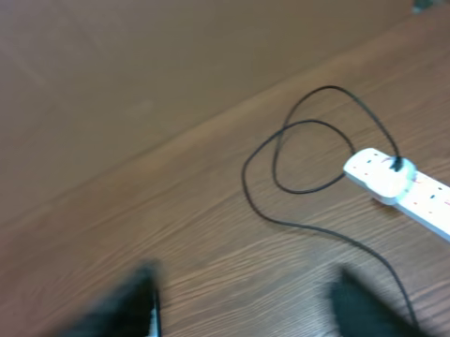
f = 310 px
Measured left/right from the fingertips, the strip located at (422, 191) sits 9.8 in to the right.
In the pointing direction, the distance still to close between the jaws and the strip located at (422, 191) is 12.5 in.
